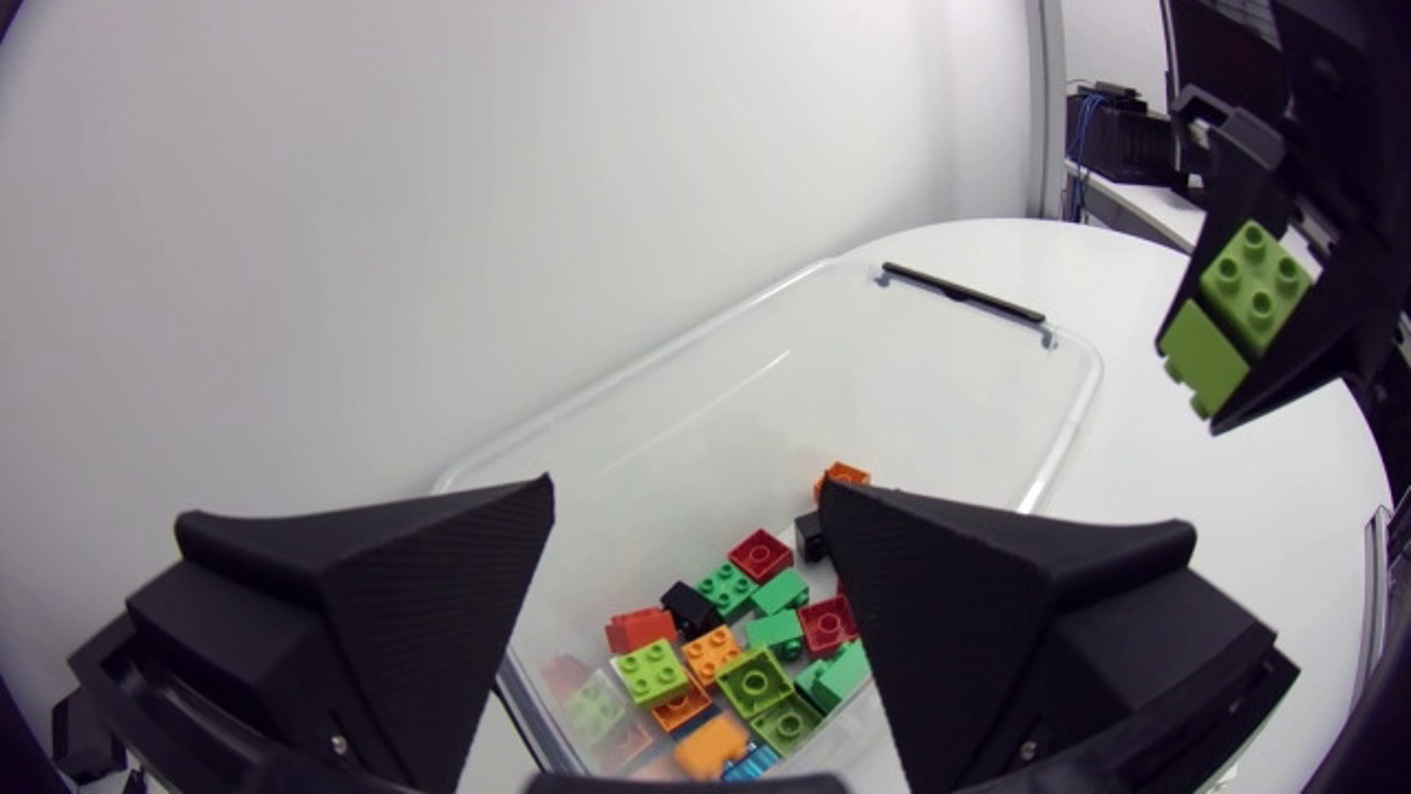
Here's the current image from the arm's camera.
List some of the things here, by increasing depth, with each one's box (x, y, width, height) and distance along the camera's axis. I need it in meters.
1. orange toy brick: [672, 715, 78, 66], 0.192 m
2. green toy brick: [811, 642, 60, 70], 0.195 m
3. green toy brick: [750, 695, 72, 62], 0.214 m
4. orange toy brick: [653, 677, 59, 57], 0.228 m
5. green toy brick: [613, 640, 77, 68], 0.231 m
6. green toy brick: [717, 648, 77, 71], 0.232 m
7. green toy brick: [745, 609, 58, 53], 0.253 m
8. orange toy brick: [604, 607, 73, 46], 0.253 m
9. orange toy brick: [681, 626, 60, 62], 0.257 m
10. red toy brick: [798, 596, 60, 59], 0.258 m
11. green toy brick: [752, 569, 57, 49], 0.276 m
12. clear plastic bin: [437, 260, 663, 530], 0.287 m
13. green toy brick: [697, 562, 61, 60], 0.293 m
14. red toy brick: [728, 529, 66, 55], 0.317 m

